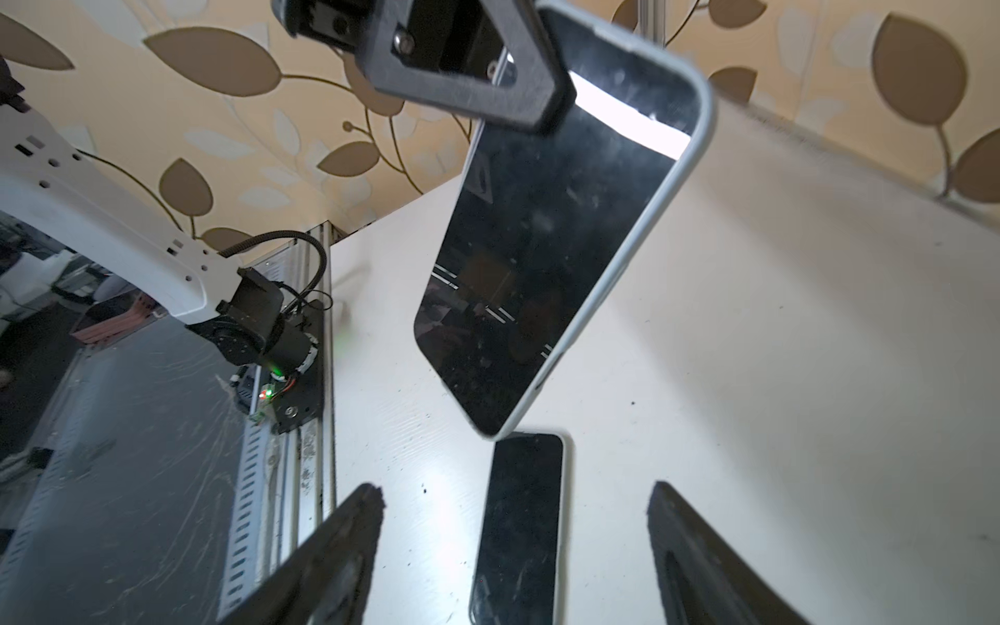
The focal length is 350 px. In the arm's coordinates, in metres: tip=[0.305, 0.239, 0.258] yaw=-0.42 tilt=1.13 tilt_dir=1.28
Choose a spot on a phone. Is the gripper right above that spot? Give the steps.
Phone: pixel (564, 196)
Going straight down, the gripper lands at: (587, 557)
Gap right in the picture ≈ 0.026 m (measured parallel to the ground, though from here the point appears left of the landing spot)
Gap up in the picture ≈ 0.079 m
Picture right, in the arm's axes = (cos(yaw), sin(yaw)) = (cos(-0.42), sin(-0.42)) = (0.913, -0.408)
Picture up, in the arm's axes = (-sin(yaw), cos(yaw)) = (0.408, 0.913)
Move = gap right * picture right + gap up * picture up = 0.026 * (0.913, -0.408) + 0.079 * (0.408, 0.913) = (0.056, 0.062) m
Target = tip + move = (0.305, 0.239) + (0.056, 0.062) = (0.361, 0.301) m
Distance to move = sqrt(0.056^2 + 0.062^2) = 0.084 m
Lined up (within 0.02 m)? 0.084 >= 0.02, so no
